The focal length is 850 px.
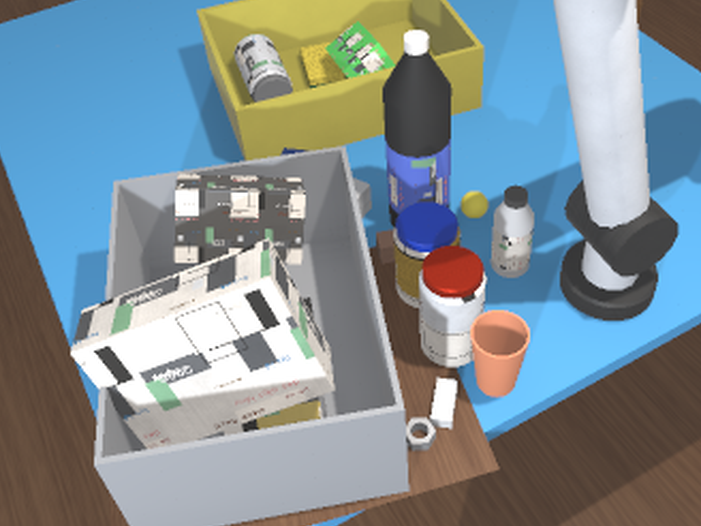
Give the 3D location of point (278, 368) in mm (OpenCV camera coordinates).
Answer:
(-74, 109, 889)

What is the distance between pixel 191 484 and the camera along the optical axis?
875mm

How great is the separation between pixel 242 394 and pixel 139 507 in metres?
0.153

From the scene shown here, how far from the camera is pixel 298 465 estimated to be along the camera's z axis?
0.880 m

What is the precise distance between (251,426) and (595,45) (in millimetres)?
552

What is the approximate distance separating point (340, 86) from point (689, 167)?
54.1 centimetres

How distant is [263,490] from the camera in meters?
0.909

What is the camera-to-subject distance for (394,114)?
105.5 centimetres

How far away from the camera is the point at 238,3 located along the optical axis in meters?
1.439

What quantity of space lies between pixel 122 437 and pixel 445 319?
0.378m

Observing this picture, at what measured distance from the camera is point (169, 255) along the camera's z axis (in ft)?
3.904

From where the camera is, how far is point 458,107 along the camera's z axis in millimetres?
1378

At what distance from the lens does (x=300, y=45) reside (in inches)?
60.65

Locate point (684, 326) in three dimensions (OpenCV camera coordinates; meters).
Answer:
(0.432, 0.081, 1.092)

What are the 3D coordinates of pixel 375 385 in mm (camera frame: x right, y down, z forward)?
(30, 150, 1051)

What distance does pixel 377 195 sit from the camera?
1.274 metres
